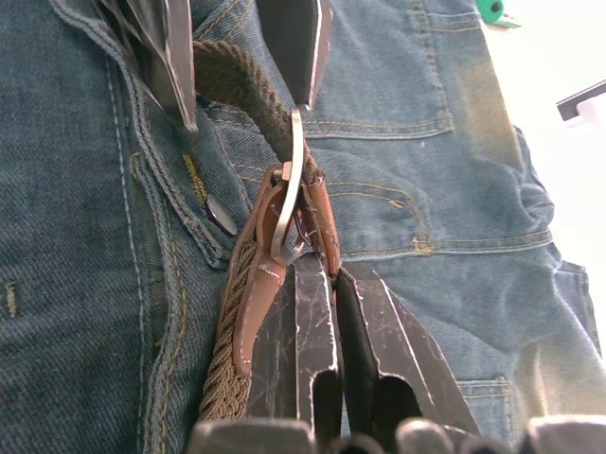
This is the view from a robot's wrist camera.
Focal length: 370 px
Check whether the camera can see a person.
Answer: nope
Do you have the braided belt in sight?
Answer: yep
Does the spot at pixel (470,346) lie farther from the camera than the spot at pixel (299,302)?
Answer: yep
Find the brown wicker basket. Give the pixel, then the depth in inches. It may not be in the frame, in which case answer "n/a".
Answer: n/a
